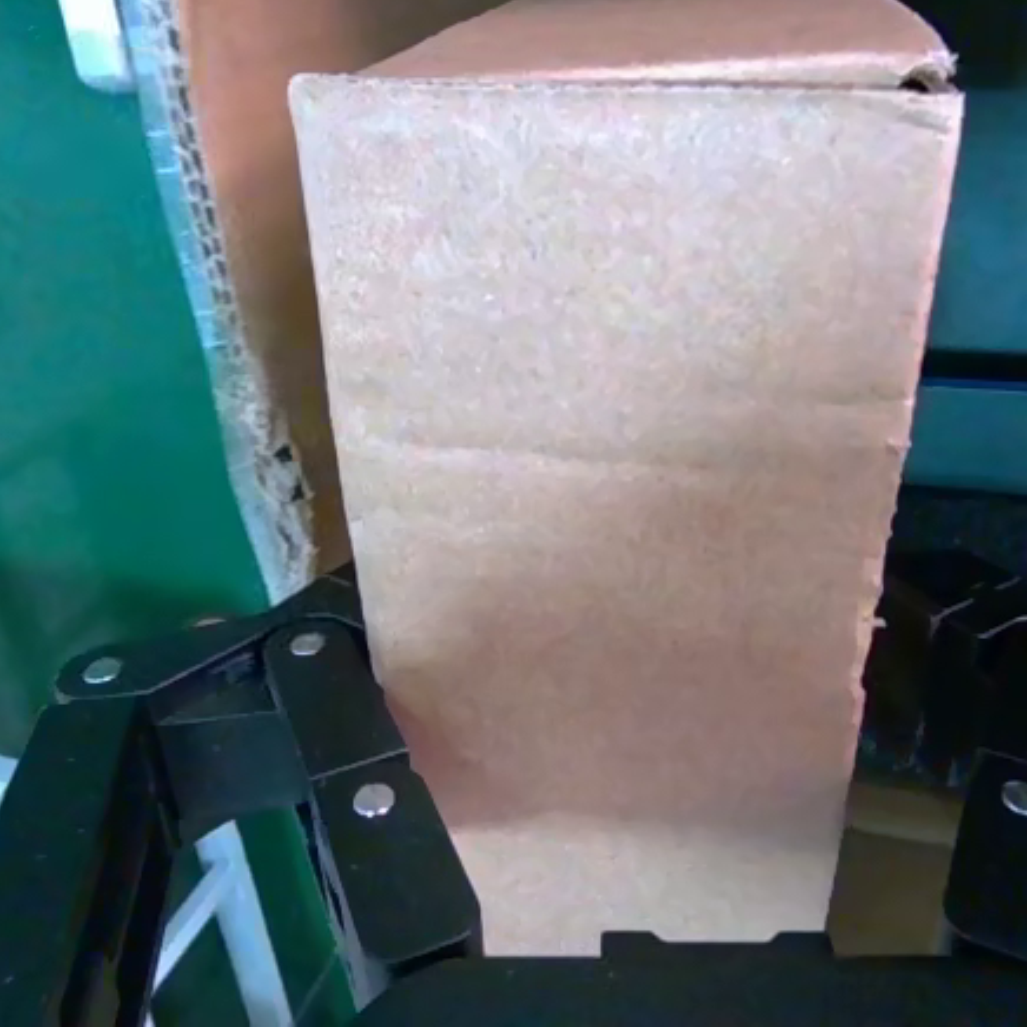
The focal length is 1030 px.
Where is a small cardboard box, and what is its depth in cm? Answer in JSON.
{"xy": [625, 439], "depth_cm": 10.1}
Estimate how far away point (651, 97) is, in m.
0.086
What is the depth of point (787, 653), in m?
0.112
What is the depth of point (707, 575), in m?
0.108
